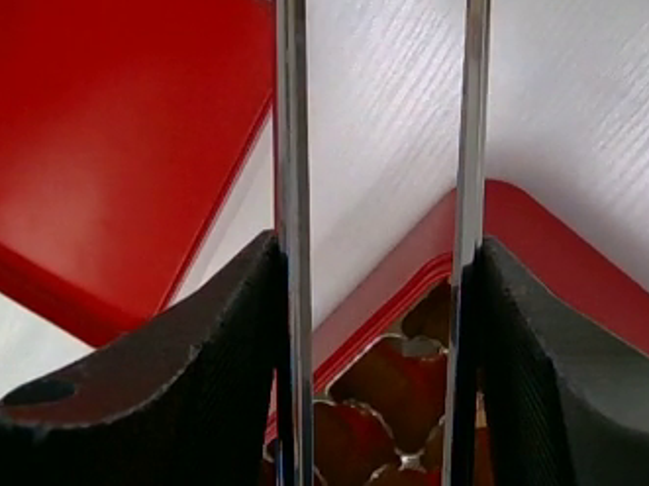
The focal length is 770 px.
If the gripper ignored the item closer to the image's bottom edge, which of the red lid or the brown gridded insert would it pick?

the red lid

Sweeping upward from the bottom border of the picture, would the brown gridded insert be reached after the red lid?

no

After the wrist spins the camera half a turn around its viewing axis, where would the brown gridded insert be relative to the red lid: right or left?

left

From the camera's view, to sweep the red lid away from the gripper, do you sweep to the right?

no

